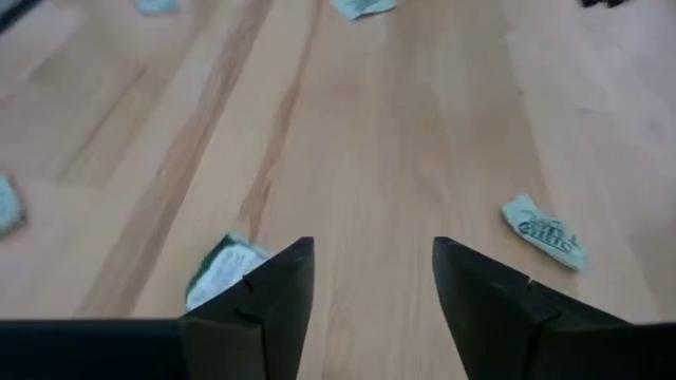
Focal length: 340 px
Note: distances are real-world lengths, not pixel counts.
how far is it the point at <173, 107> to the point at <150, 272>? 0.121m
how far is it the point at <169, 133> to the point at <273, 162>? 0.072m
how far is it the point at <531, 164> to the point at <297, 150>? 0.170m
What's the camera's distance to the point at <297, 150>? 0.229m
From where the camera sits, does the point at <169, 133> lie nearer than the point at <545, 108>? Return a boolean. true
